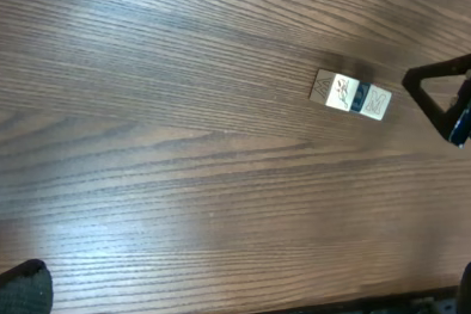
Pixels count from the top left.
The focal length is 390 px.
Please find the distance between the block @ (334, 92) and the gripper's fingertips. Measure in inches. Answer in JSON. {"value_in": 11.1}
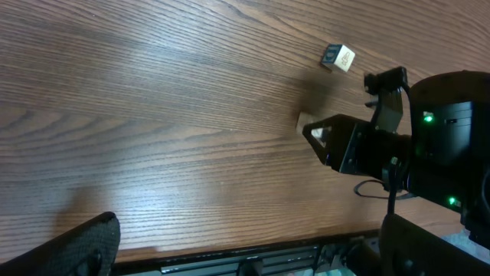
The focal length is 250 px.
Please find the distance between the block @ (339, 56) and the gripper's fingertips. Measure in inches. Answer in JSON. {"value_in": 13.0}
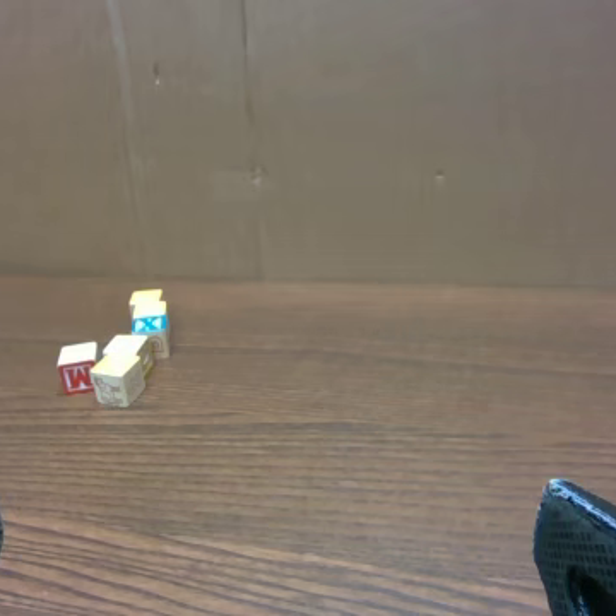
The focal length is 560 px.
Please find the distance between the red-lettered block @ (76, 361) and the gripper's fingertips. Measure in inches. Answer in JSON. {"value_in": 15.4}
